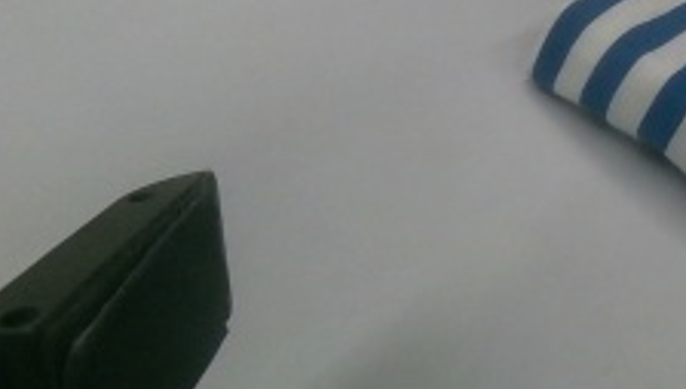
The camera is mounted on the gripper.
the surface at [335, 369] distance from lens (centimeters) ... 14.0
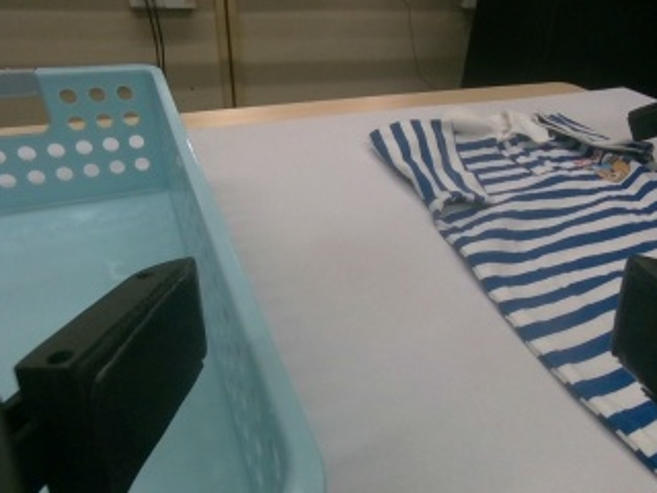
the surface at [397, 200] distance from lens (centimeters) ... 32.8
